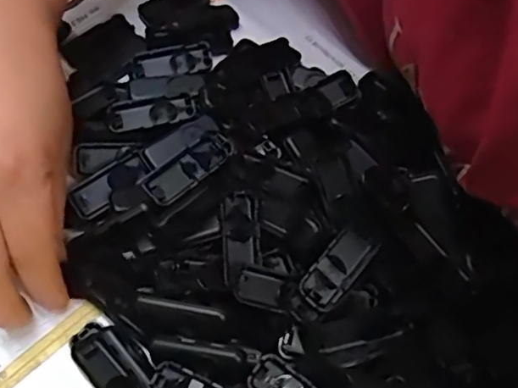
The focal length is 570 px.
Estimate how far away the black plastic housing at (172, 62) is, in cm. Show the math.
Edges: (133, 67), (212, 56)
Physical size ≈ 4.7 cm
Size in the image = √((212 − 133)² + (67 − 56)²) = 80 px
Distance = focal length × physical size / size in the image = 570 × 4.7 / 80 = 33.5 cm
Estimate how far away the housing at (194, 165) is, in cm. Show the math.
Edges: (152, 198), (228, 139)
Physical size ≈ 4.8 cm
Size in the image = √((228 − 152)² + (198 − 139)²) = 96 px
Distance = focal length × physical size / size in the image = 570 × 4.8 / 96 = 28.5 cm
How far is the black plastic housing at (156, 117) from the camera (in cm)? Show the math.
Edges: (107, 121), (196, 105)
Physical size ≈ 4.9 cm
Size in the image = √((196 − 107)² + (121 − 105)²) = 90 px
Distance = focal length × physical size / size in the image = 570 × 4.9 / 90 = 31.0 cm
